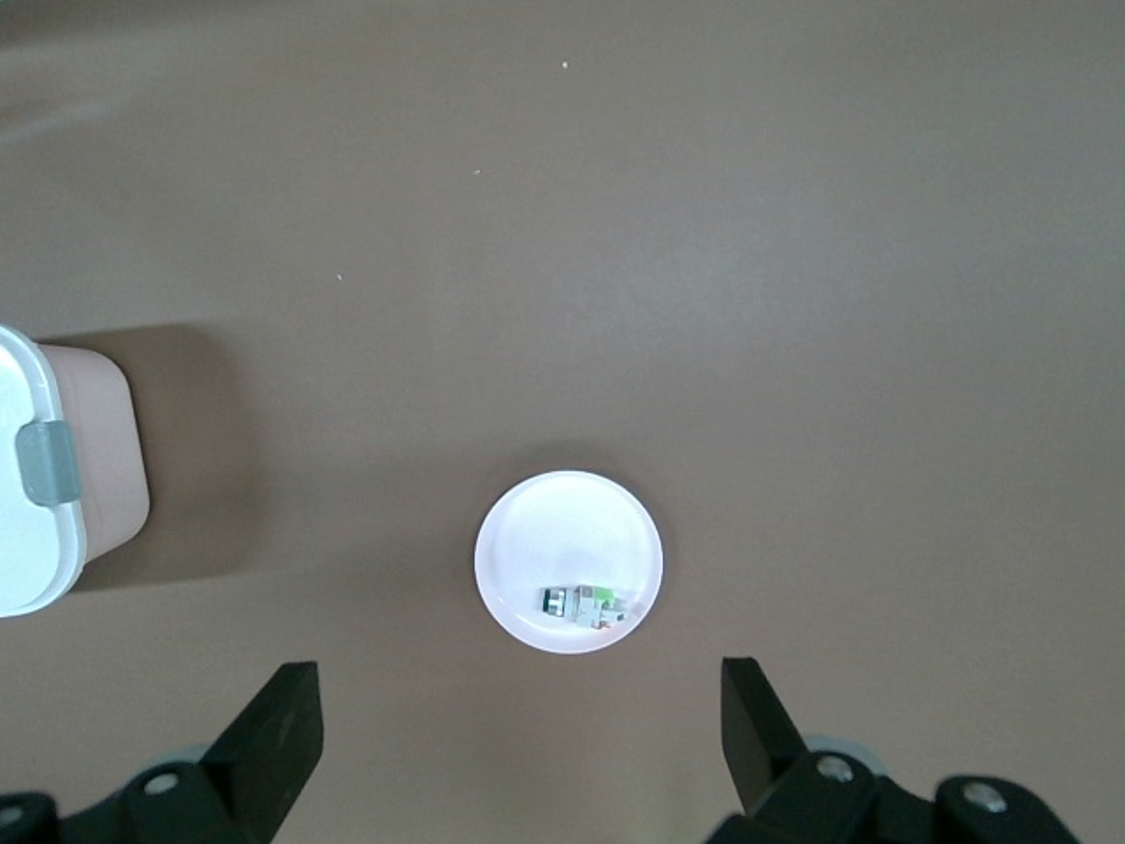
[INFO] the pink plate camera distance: 67 cm.
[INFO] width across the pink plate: 19 cm.
